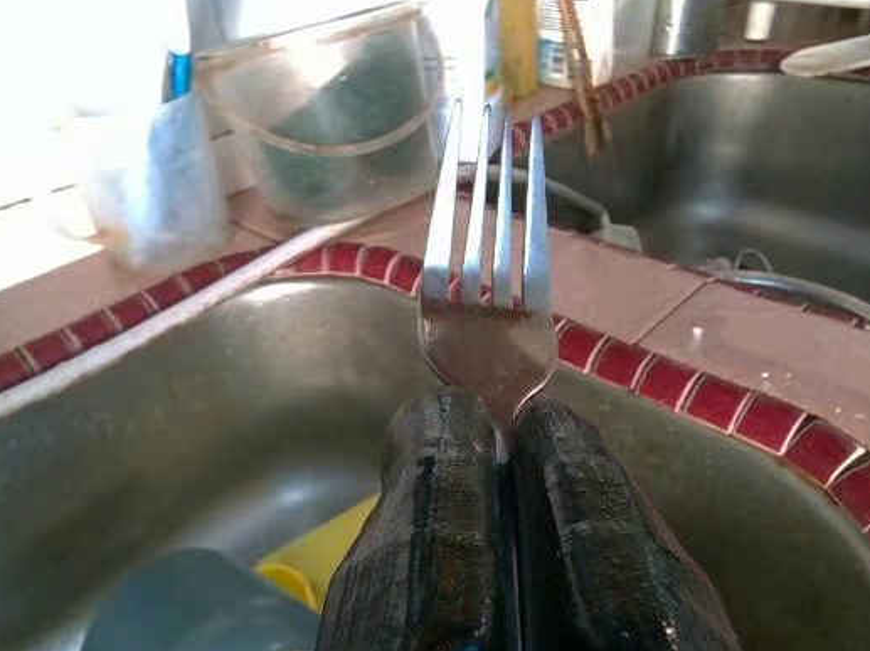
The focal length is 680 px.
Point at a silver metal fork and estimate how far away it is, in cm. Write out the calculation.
Pixel: (492, 347)
Edges: (424, 268), (549, 268)
Apparent size = 549 − 424 = 125 px
Actual size ≈ 2.3 cm
Depth = focal length × actual size ÷ apparent size = 680 × 2.3 ÷ 125 = 12.5 cm
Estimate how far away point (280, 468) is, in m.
0.388
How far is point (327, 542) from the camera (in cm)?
35.9
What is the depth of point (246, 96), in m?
0.314
